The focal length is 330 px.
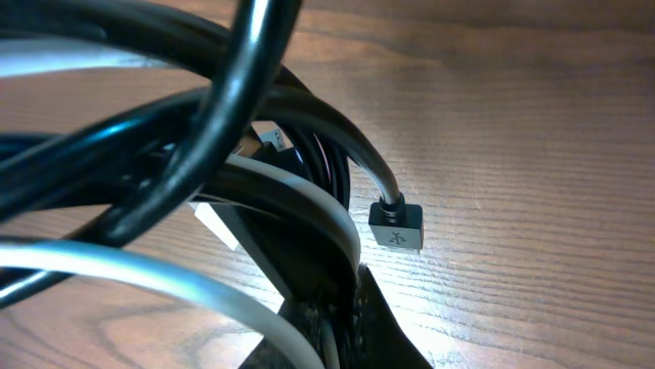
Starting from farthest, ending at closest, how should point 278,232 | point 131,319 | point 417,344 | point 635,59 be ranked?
point 131,319 → point 417,344 → point 635,59 → point 278,232

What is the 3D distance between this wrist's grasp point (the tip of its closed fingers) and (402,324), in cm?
14.0

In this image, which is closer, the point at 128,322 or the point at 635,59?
the point at 635,59

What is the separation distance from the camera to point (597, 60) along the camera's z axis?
0.562ft

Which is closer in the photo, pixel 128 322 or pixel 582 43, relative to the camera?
pixel 582 43

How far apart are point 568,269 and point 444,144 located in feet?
0.322

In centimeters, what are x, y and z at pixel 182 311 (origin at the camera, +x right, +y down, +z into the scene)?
(-11.0, 9.9, 25.6)

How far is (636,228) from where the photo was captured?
175 mm

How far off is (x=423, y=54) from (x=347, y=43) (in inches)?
1.80

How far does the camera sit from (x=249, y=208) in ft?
0.247

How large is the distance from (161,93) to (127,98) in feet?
0.099

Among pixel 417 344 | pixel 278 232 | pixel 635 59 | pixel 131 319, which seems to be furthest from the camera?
pixel 131 319

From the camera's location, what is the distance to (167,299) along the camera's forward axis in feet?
0.849

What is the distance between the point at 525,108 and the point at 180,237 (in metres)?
0.243

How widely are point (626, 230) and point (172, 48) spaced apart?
0.228m

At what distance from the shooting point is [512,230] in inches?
7.48

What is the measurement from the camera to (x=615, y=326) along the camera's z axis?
182 millimetres

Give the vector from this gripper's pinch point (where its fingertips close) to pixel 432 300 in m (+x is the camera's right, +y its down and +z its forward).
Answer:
(0.067, 0.038, 0.111)

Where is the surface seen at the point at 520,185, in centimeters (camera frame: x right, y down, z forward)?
(11.1, 0.1, 18.7)

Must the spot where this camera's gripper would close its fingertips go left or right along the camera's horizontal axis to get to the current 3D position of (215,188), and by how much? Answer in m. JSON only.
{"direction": "left", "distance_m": 0.021}

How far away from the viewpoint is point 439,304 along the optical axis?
8.07 inches

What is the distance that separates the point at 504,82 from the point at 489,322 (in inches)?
5.53

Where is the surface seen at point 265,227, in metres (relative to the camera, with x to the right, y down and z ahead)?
(-0.014, 0.010, 0.078)

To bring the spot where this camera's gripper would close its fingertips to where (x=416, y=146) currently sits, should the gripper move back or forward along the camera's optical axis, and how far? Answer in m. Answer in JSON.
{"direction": "forward", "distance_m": 0.104}

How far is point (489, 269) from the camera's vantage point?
0.642 feet

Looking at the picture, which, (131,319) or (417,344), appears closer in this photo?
(417,344)

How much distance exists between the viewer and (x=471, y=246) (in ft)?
0.645
